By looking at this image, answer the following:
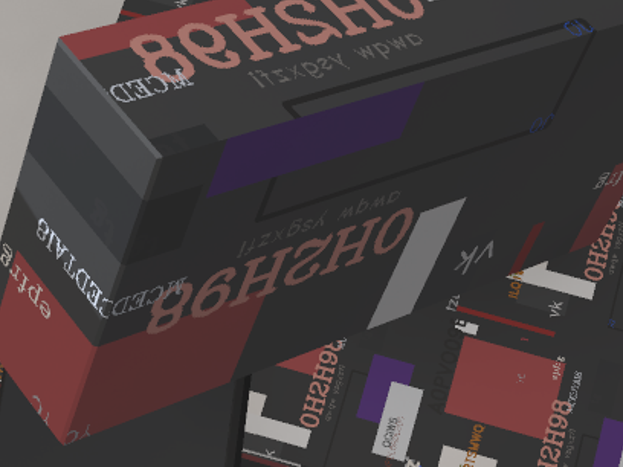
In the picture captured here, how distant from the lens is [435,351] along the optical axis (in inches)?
22.21

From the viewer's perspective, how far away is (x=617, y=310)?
1.873 ft

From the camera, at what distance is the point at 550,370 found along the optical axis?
56.3 centimetres

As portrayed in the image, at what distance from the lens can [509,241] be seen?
0.537 meters

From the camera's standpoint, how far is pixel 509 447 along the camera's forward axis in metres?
0.553

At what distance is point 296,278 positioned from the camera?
18.77 inches

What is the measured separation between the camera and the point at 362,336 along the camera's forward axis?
0.565 m
